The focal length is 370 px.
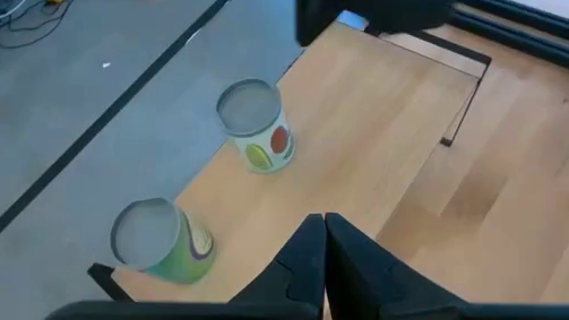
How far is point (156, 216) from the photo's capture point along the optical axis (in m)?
0.306

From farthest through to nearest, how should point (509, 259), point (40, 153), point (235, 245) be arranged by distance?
1. point (40, 153)
2. point (509, 259)
3. point (235, 245)

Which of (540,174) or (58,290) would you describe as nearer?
(540,174)

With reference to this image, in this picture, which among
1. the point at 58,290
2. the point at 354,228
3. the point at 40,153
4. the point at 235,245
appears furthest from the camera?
the point at 40,153

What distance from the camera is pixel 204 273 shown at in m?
0.347

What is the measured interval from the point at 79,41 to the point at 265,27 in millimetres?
1102

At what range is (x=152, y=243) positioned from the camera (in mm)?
294

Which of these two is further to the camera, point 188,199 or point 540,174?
point 540,174

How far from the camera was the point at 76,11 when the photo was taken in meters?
2.236

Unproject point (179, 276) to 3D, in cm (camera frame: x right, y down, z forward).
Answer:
(-9.2, 10.2, 32.0)

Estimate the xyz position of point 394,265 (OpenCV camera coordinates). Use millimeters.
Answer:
(22, 21, 72)

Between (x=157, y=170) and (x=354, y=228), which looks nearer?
(x=354, y=228)

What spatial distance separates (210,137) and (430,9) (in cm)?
149.6

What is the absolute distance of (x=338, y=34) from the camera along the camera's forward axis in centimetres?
46.6

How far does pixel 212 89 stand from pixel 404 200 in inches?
56.18

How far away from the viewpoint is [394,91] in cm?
41.5

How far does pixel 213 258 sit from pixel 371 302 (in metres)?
0.313

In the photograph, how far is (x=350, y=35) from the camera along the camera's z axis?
463 millimetres

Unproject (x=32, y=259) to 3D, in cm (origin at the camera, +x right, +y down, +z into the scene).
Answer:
(-107.2, 42.3, 154.0)

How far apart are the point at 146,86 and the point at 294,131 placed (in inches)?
65.11

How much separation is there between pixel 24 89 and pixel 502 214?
2358 millimetres

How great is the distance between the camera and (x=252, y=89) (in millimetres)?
332

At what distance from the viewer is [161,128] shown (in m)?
1.726
